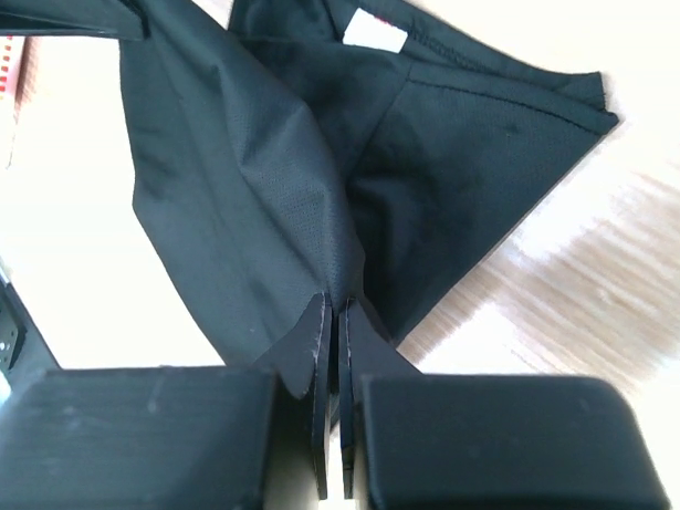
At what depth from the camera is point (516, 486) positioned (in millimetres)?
29

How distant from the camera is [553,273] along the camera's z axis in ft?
0.606

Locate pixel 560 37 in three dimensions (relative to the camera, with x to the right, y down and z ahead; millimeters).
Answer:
(92, -91, 178)

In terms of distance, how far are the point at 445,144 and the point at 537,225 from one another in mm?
56

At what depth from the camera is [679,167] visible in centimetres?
15.8

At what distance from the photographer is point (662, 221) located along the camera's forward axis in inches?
6.37

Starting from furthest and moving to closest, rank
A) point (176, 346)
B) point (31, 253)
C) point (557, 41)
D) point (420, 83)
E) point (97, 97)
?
point (31, 253), point (97, 97), point (176, 346), point (420, 83), point (557, 41)

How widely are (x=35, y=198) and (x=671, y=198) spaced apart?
54.8cm

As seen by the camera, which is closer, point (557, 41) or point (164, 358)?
point (557, 41)

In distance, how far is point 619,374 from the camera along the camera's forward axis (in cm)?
17.3

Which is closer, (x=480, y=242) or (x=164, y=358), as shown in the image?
(x=480, y=242)

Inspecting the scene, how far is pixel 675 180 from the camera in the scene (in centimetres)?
15.9

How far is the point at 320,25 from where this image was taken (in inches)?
9.41

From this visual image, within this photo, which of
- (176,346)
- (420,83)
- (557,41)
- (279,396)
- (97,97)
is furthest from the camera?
(97,97)

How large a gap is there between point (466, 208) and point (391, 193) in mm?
37

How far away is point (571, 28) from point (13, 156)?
56.2cm

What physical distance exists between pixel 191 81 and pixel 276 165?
7.4 centimetres

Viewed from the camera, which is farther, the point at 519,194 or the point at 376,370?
the point at 519,194

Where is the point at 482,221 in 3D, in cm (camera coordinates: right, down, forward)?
(6.5, -1.5, 19.5)

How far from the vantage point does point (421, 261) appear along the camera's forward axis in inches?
8.24

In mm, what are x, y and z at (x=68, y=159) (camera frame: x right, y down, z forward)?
(-264, -92, 419)

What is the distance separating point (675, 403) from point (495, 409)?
0.593ft

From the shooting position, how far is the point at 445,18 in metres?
0.204
